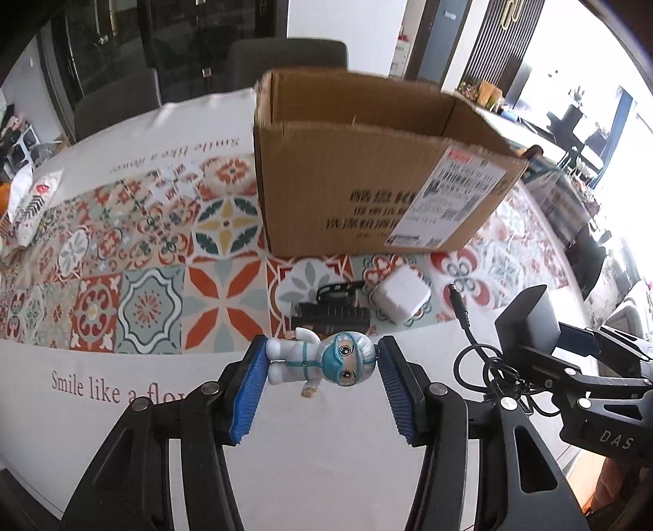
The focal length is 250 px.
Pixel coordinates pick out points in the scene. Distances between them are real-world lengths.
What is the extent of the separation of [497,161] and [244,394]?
0.233 m

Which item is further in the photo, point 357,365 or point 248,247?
point 248,247

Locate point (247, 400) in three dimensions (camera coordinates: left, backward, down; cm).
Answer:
(2.7, -8.0, 4.4)

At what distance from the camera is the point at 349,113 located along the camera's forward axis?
252 mm

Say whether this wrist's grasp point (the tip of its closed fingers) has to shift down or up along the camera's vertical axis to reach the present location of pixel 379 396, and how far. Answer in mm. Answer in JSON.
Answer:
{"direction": "down", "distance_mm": 75}

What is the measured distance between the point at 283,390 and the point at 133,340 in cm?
17.1

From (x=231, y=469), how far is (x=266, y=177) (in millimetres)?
247

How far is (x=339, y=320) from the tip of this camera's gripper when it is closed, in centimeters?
8.4

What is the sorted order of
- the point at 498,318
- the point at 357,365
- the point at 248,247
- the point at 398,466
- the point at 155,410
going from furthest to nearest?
1. the point at 248,247
2. the point at 398,466
3. the point at 498,318
4. the point at 357,365
5. the point at 155,410

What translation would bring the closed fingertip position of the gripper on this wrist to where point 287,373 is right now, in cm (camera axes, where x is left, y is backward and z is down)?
(1.6, 2.3, 0.9)

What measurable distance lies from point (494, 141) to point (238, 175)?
0.328 meters

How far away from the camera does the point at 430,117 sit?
0.254 meters

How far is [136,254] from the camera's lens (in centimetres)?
24.9

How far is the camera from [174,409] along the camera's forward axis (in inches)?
2.60

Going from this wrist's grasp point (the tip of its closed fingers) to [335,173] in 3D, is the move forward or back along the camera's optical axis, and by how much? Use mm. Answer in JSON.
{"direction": "forward", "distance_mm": 37}

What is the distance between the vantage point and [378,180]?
176 mm

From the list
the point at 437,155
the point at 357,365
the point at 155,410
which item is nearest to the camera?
the point at 155,410

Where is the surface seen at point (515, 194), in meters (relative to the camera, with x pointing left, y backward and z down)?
(-0.399, -0.390, -0.173)

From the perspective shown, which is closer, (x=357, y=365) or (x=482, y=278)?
(x=357, y=365)

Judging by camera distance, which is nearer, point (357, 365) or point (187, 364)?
point (357, 365)

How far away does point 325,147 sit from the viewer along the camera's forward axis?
0.147 metres

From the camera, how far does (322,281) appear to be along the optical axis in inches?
10.18

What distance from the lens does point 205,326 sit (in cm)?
22.4

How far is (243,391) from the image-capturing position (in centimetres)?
7.8

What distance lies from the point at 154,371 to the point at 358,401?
7.92 inches

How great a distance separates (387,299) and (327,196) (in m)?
0.108

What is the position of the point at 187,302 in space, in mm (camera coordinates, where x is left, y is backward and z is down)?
(141, -233, 26)
